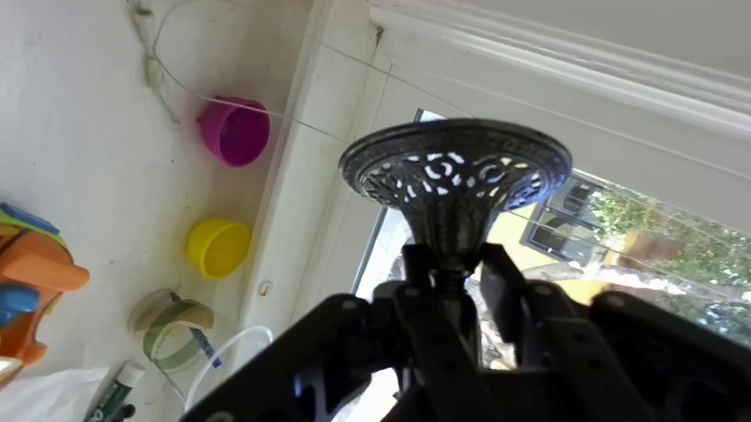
Can the hand, opened 3 cm, get around the purple cup at (234, 130)? (yes/no)
no

Check whether the width of the yellow cup at (218, 248) is under 2 cm. (yes/no)
no

Looking at this photo, what's the depth of the purple cup at (234, 130)? Tell me briefly.
39.1 cm or so.

How far is the black flared holder at (460, 170) from the purple cup at (234, 130)? Tell me briefly.
Estimated: 29.6 cm.

Of the yellow cup at (218, 248) and the black flared holder at (460, 170), which lies nearer to the camera? Answer in a sentence.
It looks like the black flared holder is nearer.

